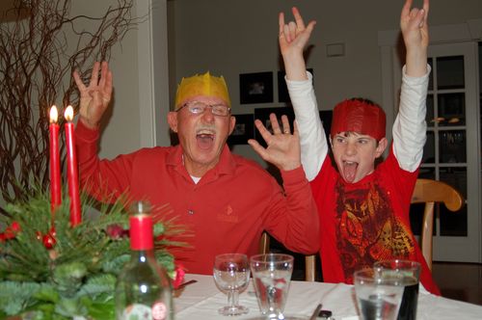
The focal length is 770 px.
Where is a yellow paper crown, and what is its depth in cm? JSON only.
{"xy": [201, 89], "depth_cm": 216.0}
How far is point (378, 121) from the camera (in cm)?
209.9
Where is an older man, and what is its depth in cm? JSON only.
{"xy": [203, 173], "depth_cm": 219.7}
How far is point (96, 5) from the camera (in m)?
2.794
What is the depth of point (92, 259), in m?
1.273
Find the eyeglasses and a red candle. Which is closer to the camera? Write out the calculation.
Eyeglasses: pixel (203, 106), depth ≈ 215.2 cm
Red candle: pixel (72, 169), depth ≈ 130.0 cm
Compare the depths: 130.0 < 215.2
Answer: red candle
